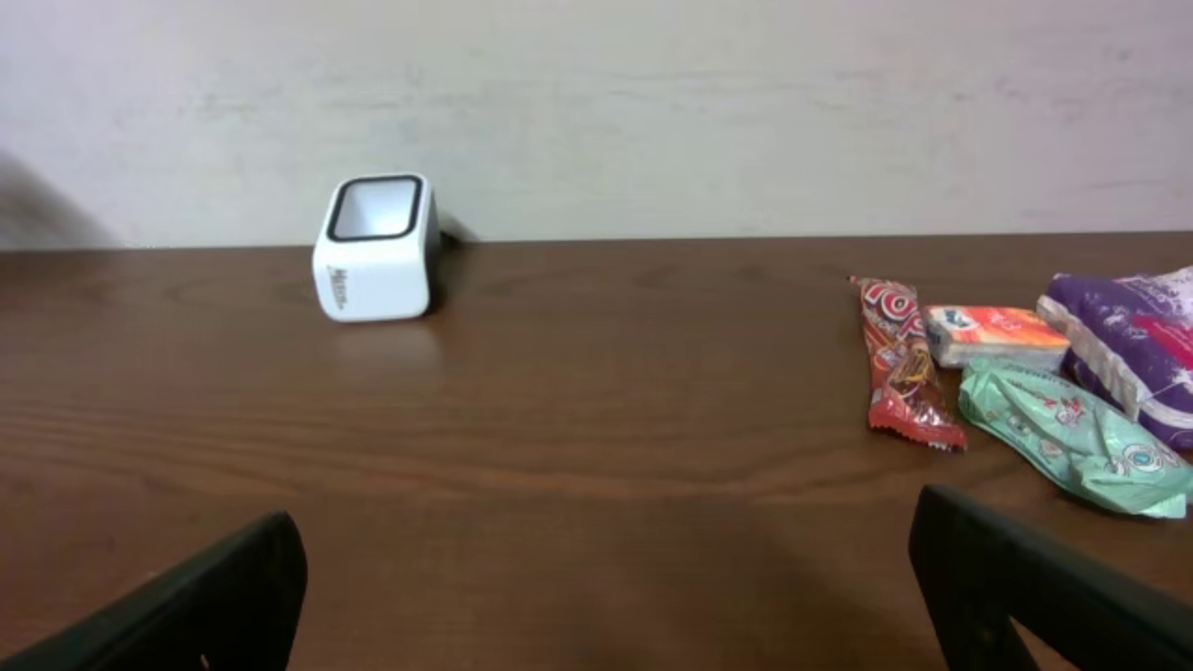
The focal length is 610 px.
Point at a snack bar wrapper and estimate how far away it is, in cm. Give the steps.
Pixel: (1095, 453)
Edge pixels: (1051, 478), (1103, 401)
Apparent span = sqrt((1103 - 1051)**2 + (478 - 401)**2) = 93 px
Actual span ~ 4.8 cm
Distance from the camera = focal length * actual span / apparent span = 610 * 4.8 / 93 = 31.5 cm
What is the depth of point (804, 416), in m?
0.369
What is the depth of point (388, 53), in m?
0.539
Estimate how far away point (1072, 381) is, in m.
0.379
